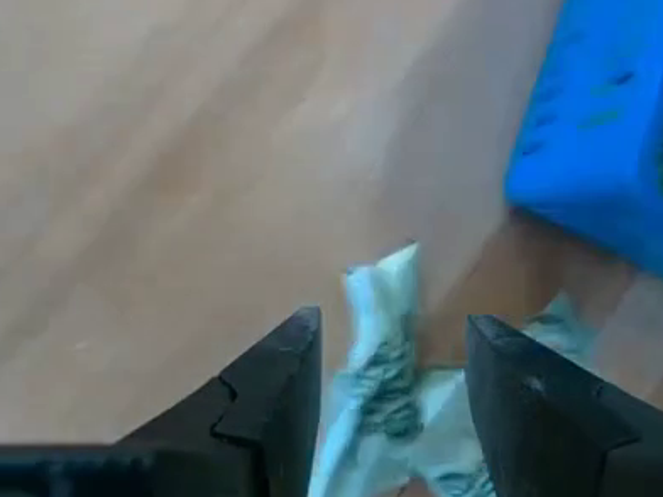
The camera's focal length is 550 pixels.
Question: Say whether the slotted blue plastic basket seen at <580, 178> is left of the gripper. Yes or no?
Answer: No.

